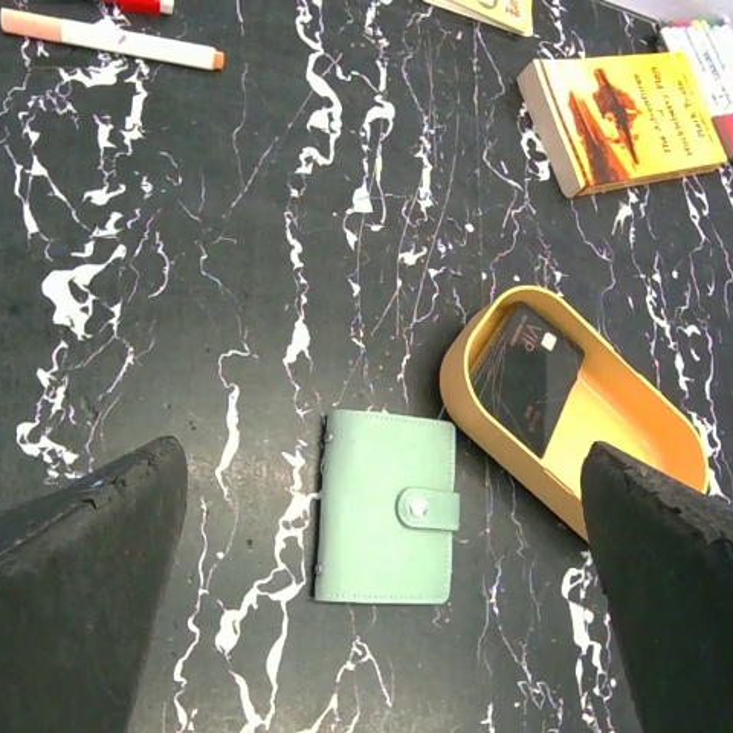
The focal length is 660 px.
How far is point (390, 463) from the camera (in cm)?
37.5
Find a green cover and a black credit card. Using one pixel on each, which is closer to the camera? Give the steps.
Green cover: pixel (388, 507), depth ≈ 36.9 cm
Black credit card: pixel (527, 367), depth ≈ 41.6 cm
Comparison: 36.9 < 41.6
Closer: green cover
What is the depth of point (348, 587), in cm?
35.1
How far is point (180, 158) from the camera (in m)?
0.393
